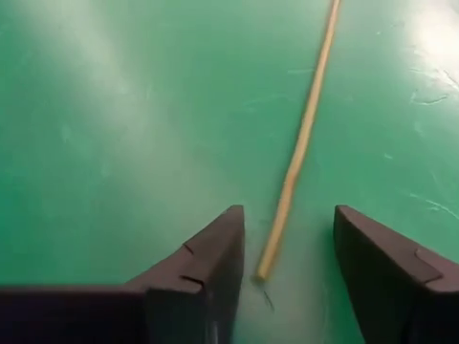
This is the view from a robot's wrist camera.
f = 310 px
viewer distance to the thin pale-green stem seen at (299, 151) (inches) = 5
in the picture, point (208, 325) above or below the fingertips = below
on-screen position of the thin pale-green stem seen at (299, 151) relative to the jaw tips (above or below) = above
